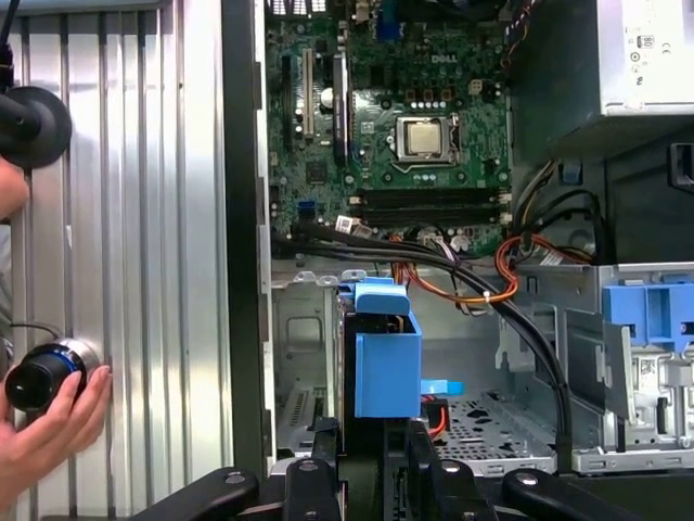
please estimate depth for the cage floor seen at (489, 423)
37.6 cm

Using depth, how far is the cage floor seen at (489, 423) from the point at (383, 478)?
27.8 cm

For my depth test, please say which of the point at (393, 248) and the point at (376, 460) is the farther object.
the point at (393, 248)

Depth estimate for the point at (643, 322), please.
28.3 cm

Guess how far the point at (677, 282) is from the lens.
29.2 cm

